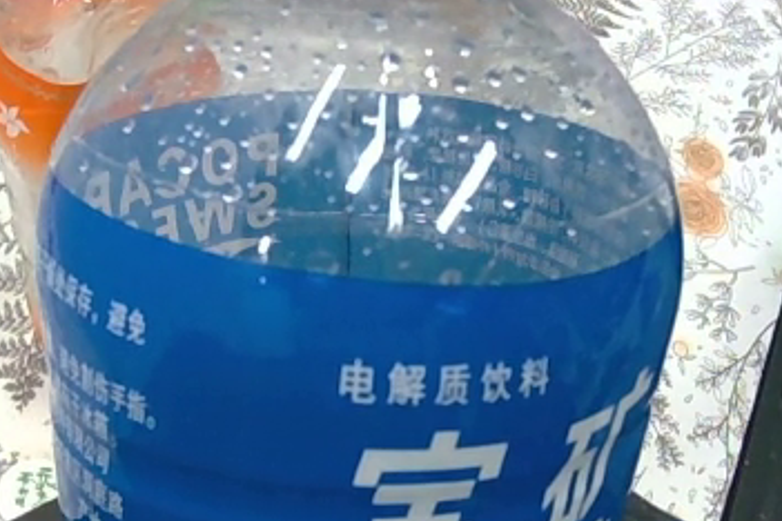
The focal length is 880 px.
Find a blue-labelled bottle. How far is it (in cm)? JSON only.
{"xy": [362, 239], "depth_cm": 6.2}
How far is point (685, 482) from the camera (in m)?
0.417
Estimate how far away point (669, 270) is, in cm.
7.5
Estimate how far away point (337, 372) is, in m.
0.061
